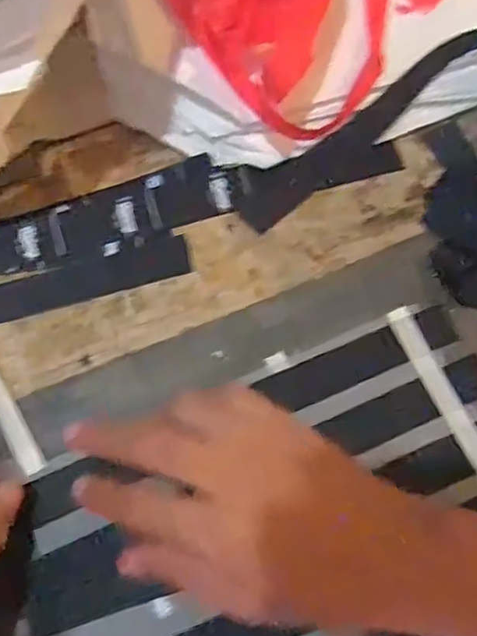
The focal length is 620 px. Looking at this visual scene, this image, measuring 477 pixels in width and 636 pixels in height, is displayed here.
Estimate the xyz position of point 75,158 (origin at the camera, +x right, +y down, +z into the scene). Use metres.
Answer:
(-0.107, -0.104, 0.407)

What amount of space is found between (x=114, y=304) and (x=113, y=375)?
0.045 metres

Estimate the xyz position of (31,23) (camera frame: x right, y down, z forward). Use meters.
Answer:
(-0.101, -0.143, 0.303)

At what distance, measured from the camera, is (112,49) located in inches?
15.90

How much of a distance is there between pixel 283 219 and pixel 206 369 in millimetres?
110

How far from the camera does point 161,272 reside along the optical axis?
39.2 cm

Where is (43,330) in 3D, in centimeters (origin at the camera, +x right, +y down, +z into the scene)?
(-11.9, 0.7, 36.9)

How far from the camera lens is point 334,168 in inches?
16.54

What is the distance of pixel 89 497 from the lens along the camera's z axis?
0.285 meters

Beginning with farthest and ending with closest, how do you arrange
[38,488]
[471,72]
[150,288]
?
[471,72] → [150,288] → [38,488]

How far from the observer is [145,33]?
397mm

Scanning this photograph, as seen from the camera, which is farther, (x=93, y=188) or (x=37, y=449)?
(x=93, y=188)

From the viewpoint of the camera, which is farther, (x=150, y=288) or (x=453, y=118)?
(x=453, y=118)

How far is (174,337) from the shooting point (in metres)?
0.377

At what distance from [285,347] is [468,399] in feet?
0.357

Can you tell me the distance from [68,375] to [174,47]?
0.699 ft

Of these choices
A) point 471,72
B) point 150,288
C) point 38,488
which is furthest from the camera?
point 471,72

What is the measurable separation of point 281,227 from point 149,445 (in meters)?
0.187

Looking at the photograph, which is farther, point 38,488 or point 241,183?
point 241,183

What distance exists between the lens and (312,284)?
0.394 m

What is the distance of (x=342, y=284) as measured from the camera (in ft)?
1.299

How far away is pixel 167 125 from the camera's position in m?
0.407

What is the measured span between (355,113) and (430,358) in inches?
6.39
